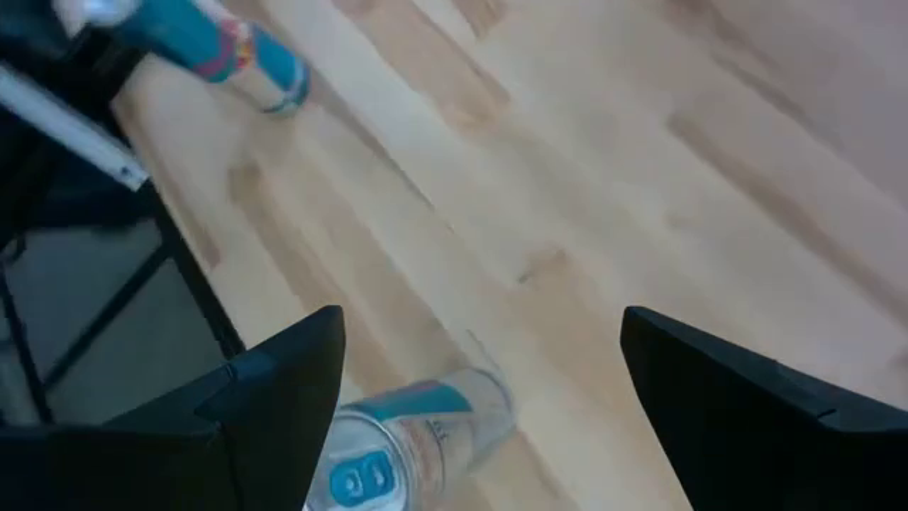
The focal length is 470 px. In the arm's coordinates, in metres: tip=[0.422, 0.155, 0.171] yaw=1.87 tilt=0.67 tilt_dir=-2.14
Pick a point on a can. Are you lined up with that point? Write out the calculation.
Can: pixel (190, 30)
Spot straight below the gripper: (610, 324)
Offset right in the image ≈ -0.214 m
Offset up in the image ≈ 0.172 m
Image right, in the arm's axes = (cos(yaw), sin(yaw)) = (cos(1.87), sin(1.87)) = (-0.295, 0.956)
Image up, in the arm's axes = (-sin(yaw), cos(yaw)) = (-0.956, -0.295)
Move = offset right × image right + offset up × image up = -0.214 × (-0.295, 0.956) + 0.172 × (-0.956, -0.295) = (-0.101, -0.255) m
Target = tip + move = (0.422, 0.155) + (-0.101, -0.255) = (0.321, -0.100) m
Length of the move = √((-0.101)² + (-0.255)²) = 0.274 m
Lined up (within 0.02 m)? 0.274 ≥ 0.02, so no
